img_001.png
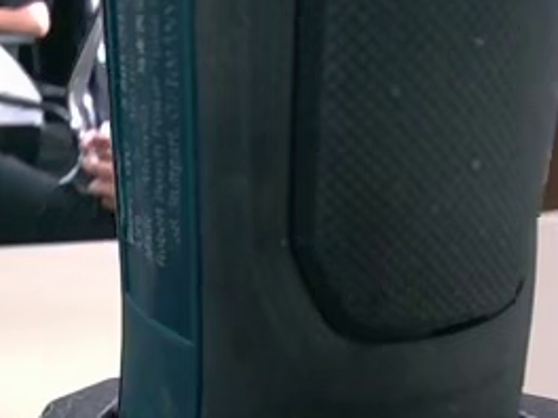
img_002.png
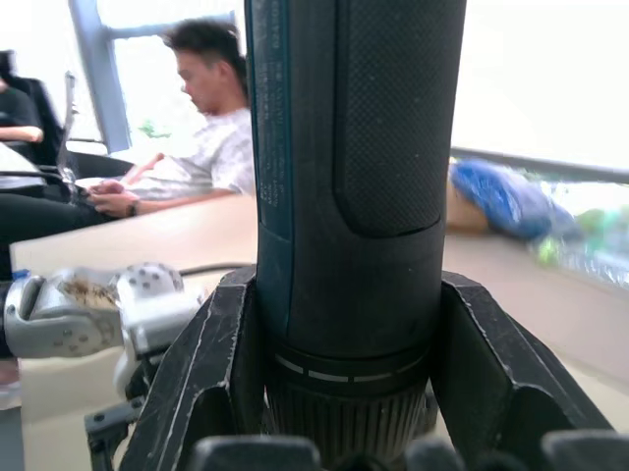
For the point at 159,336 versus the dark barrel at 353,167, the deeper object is the point at 159,336.
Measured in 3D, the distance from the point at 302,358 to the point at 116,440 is 16.9 cm.
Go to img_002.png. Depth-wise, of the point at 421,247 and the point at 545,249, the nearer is the point at 421,247.
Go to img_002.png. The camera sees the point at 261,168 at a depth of 6.7 cm.
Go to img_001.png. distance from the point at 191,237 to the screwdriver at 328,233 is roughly 1.0 cm
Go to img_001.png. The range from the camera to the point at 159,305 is 6.5 cm.
